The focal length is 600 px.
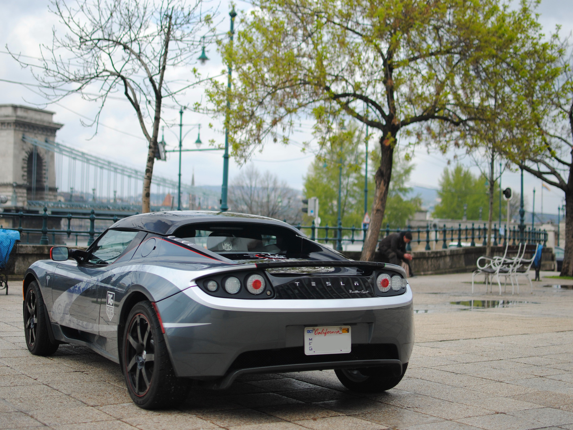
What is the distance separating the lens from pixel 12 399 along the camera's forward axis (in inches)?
147

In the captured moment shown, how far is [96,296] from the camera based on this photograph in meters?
4.28

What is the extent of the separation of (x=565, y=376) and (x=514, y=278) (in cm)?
1093

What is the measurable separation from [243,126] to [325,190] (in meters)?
40.0

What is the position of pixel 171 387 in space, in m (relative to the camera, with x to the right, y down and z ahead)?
(-0.65, 0.98, 3.42)

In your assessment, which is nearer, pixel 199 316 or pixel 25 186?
pixel 199 316

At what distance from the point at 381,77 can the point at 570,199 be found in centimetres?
918

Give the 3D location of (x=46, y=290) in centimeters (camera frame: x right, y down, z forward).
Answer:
(-204, 64, 513)

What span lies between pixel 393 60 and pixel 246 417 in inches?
472

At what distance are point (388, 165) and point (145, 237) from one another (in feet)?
37.1

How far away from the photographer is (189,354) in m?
3.28

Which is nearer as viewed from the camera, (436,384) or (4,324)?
(436,384)

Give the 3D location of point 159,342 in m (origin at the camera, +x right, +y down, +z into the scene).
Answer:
(-0.71, 0.72, 3.39)

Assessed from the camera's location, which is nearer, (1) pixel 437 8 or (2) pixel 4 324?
(2) pixel 4 324

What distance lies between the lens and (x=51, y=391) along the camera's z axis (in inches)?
156

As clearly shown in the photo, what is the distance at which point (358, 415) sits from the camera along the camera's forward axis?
11.8 ft

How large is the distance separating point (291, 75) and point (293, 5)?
5.73 ft

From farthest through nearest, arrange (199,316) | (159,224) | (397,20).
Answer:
(397,20)
(159,224)
(199,316)

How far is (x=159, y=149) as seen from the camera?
1716 centimetres

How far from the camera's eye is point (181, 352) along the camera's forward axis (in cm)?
330

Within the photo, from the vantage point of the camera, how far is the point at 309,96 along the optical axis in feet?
47.8

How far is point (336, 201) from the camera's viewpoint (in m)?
57.1

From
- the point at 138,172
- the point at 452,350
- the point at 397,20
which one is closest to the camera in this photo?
the point at 452,350
